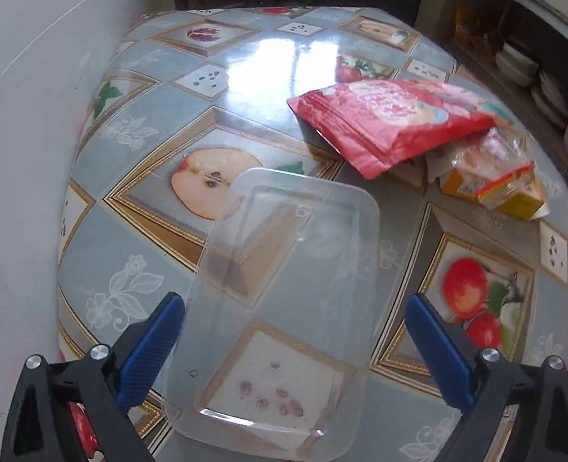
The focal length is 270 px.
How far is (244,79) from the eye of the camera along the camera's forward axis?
26.0 centimetres

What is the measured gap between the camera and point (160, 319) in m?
0.09

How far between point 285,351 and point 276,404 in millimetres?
32

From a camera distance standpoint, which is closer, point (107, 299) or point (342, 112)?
point (107, 299)

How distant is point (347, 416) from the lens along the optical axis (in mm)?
126

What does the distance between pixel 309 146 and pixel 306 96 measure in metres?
0.07

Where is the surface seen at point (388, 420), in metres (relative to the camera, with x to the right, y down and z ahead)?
(0.060, 0.113, 0.123)

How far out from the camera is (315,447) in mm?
116

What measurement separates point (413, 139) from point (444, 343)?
5.67 inches

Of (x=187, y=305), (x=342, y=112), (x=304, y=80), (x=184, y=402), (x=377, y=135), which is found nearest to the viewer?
(x=184, y=402)

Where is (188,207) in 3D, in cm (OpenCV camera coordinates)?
(-6.6, -1.6, 18.0)

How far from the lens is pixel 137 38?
0.30 m

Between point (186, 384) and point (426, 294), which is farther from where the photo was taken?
point (426, 294)

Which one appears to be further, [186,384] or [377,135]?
[377,135]

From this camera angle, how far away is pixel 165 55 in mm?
274

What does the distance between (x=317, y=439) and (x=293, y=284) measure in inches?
3.77

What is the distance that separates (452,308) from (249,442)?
0.15 metres

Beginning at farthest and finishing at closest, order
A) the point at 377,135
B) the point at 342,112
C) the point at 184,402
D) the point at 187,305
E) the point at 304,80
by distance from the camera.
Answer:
the point at 304,80 > the point at 342,112 > the point at 377,135 > the point at 187,305 > the point at 184,402

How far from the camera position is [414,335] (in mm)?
98

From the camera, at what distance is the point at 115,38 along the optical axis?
31.0 centimetres

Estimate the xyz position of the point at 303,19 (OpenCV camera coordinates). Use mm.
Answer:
(32, -373, 374)

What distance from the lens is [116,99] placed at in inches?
8.85

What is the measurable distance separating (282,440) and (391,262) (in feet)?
0.43
